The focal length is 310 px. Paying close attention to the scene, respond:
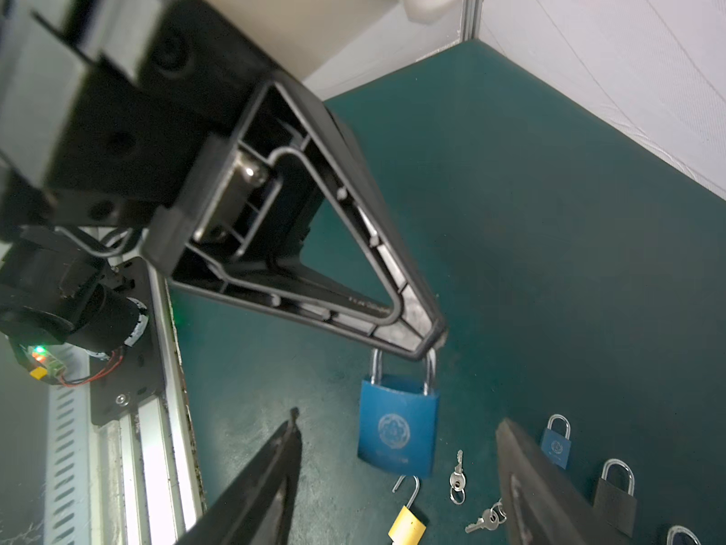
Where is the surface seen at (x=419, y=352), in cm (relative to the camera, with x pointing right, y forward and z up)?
(1.7, 8.9, -2.2)

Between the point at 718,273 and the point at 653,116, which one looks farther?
the point at 653,116

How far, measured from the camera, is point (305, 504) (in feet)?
0.979

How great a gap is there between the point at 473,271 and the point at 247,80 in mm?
350

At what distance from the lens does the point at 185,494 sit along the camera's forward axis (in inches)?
12.67

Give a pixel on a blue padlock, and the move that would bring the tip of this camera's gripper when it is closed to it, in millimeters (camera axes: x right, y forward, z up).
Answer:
[396,436], offset (0, -5, 3)

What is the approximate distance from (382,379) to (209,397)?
33.1 centimetres

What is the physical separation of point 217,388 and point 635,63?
707 millimetres

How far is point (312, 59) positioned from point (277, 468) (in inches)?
4.44

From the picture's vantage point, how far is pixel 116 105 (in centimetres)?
6.9

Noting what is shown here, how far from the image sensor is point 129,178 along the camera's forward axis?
0.081 m

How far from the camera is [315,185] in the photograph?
0.105 meters

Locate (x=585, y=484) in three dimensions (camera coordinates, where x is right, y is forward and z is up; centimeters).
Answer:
(20.3, 26.2, -18.1)

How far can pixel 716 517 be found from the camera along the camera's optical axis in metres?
0.233

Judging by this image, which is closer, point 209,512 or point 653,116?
point 209,512

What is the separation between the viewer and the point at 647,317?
317 millimetres

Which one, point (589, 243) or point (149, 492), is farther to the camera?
point (589, 243)

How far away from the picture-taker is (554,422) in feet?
0.946
